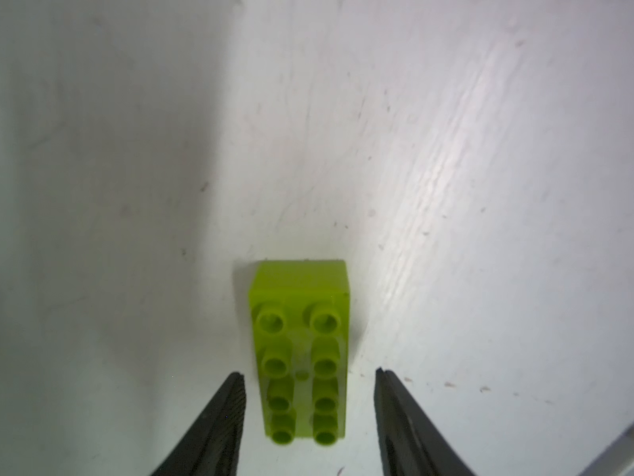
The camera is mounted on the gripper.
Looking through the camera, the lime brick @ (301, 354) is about 9 centimeters away.
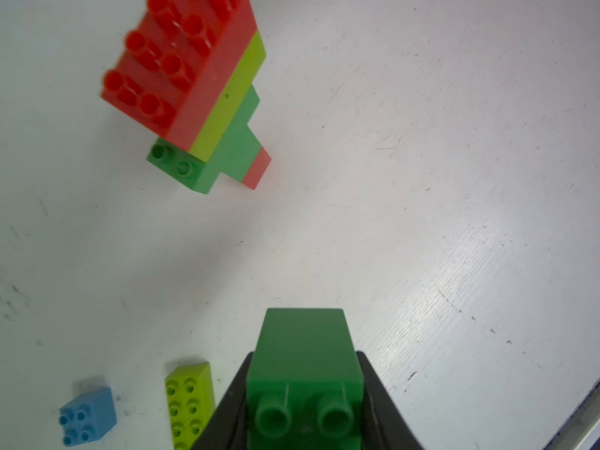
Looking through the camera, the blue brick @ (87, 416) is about 22 centimeters away.
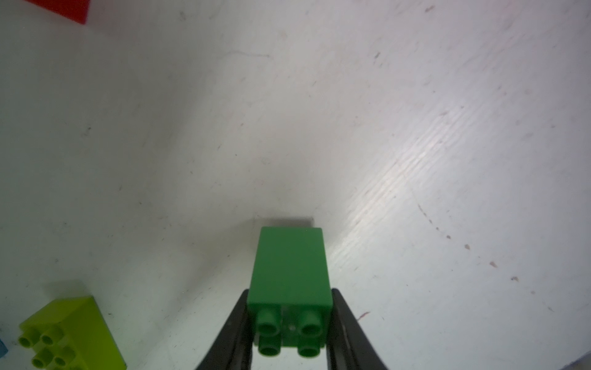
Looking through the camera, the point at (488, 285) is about 12 centimeters away.
